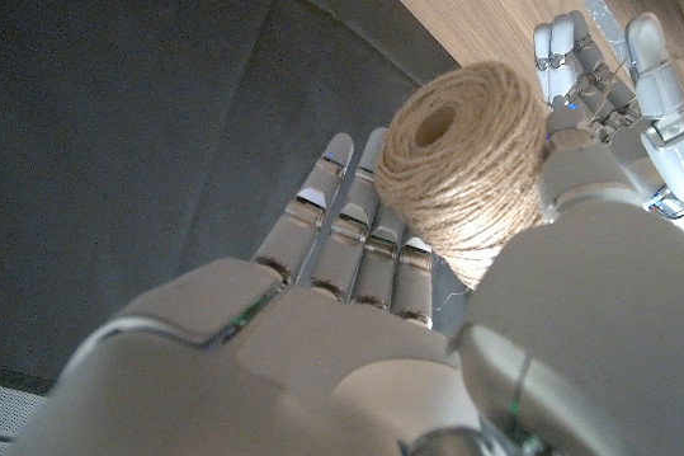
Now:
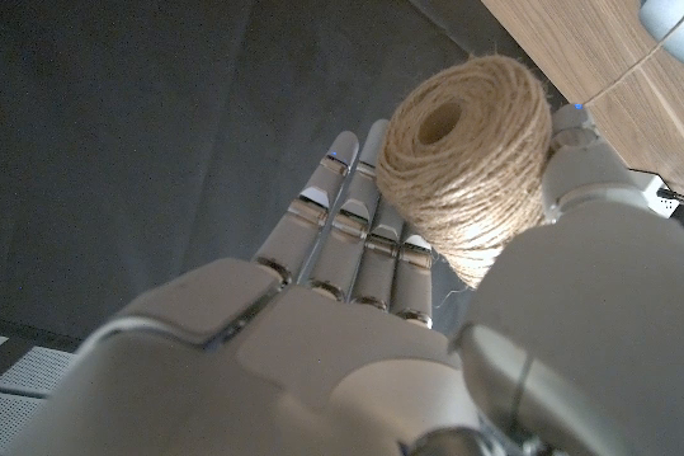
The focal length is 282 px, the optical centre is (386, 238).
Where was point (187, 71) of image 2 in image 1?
[181, 119]
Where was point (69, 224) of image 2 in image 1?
[48, 260]
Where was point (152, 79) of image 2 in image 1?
[147, 125]
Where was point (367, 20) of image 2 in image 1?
[353, 80]
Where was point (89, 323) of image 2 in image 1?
[58, 361]
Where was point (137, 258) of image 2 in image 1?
[116, 294]
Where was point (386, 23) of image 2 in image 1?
[371, 82]
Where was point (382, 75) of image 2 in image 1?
[367, 127]
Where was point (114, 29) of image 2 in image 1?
[114, 80]
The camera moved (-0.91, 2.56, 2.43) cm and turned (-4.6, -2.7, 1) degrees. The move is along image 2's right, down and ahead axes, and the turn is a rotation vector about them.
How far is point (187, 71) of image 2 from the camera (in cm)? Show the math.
Same point in image 1: (181, 119)
Lens distortion: small, but non-square pixels can throw off triangulation
Estimated depth ~ 42.2 cm
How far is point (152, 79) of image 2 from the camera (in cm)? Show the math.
Same point in image 1: (147, 125)
Lens distortion: small, but non-square pixels can throw off triangulation
Estimated depth ~ 41.7 cm
